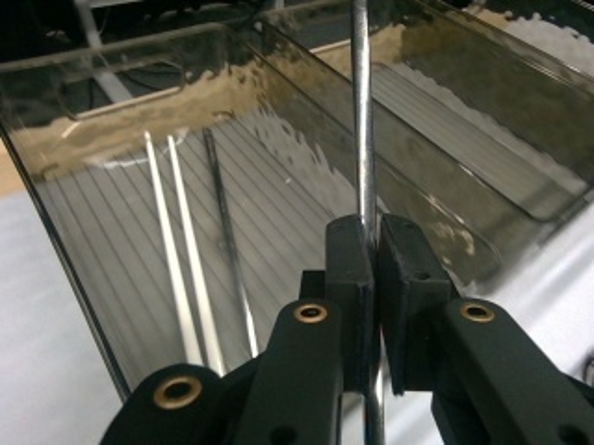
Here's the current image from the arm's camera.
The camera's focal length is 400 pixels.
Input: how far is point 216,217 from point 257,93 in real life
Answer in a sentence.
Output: Point 216,217 lies at a distance from point 257,93 of about 10.0 cm.
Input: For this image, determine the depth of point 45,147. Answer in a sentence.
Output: The camera's distance to point 45,147 comes out to 28.8 cm.
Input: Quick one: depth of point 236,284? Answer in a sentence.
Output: The distance from the camera to point 236,284 is 24.5 cm.
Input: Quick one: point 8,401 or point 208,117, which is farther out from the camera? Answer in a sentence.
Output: From the camera's viewpoint, the farther of point 208,117 and point 8,401 is point 208,117.
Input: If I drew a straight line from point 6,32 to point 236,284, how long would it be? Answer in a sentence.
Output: The 3D distance between point 6,32 and point 236,284 comes to 126.9 cm.
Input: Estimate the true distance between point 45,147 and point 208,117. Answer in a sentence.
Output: As the crow flies, point 45,147 to point 208,117 is 11.7 cm.
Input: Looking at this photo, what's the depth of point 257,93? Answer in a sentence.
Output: Looking through the camera, point 257,93 is about 30.4 cm away.
